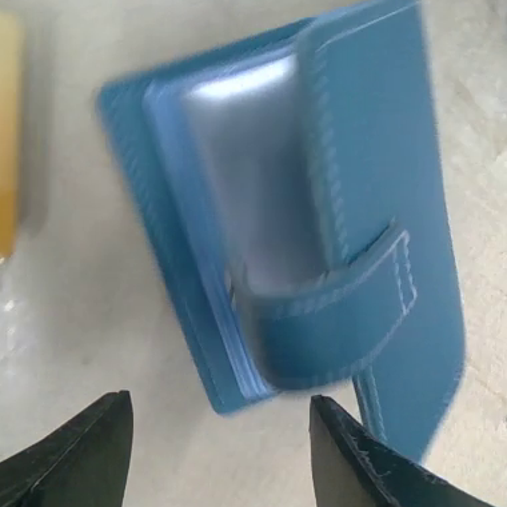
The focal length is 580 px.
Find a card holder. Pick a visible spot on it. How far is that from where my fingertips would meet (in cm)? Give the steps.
Where the fingertips would meet: pixel (218, 405), depth ~ 14.8 cm
Card holder: pixel (304, 302), depth ~ 10.0 cm
Forward = object depth - fingertip depth = 10.0 - 14.8 = -4.8 cm
Right of the fingertips ~ 1.8 cm
Down from the fingertips ~ -2.6 cm
Straight-line distance = sqrt(forward**2 + right**2 + down**2) = sqrt((-4.8)**2 + 1.8**2 + (-2.6)**2) = 5.7 cm
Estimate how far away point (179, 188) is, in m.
0.144
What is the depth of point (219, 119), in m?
0.137
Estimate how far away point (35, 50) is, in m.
0.134
